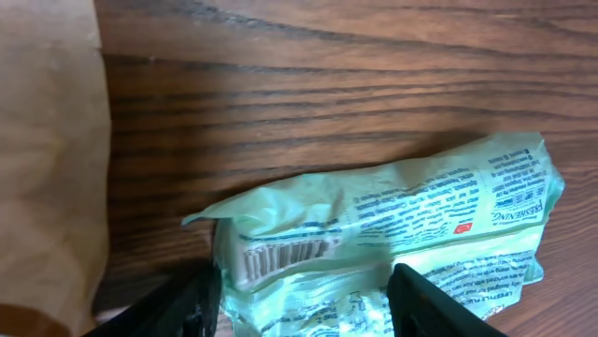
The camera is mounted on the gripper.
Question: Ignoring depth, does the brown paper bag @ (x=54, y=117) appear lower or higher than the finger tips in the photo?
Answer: The brown paper bag @ (x=54, y=117) is higher in the photo.

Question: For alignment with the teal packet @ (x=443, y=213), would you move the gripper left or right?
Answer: Looks like right.

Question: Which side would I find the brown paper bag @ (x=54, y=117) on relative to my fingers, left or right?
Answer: Left!

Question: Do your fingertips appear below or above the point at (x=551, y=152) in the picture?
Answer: In the picture, the fingertips are below the point at (x=551, y=152).

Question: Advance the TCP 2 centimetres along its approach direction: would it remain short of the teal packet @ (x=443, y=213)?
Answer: no

